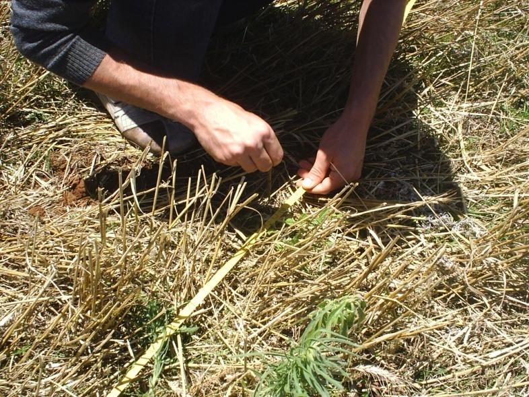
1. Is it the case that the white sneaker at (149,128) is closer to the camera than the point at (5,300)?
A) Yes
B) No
B)
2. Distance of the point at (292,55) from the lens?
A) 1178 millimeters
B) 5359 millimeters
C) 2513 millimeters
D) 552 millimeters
A)
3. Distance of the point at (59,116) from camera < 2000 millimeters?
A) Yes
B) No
A)
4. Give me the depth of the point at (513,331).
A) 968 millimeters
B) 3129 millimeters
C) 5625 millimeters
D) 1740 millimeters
A)
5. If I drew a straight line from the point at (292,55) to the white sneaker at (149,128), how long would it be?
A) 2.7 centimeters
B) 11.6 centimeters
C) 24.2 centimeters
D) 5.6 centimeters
C)
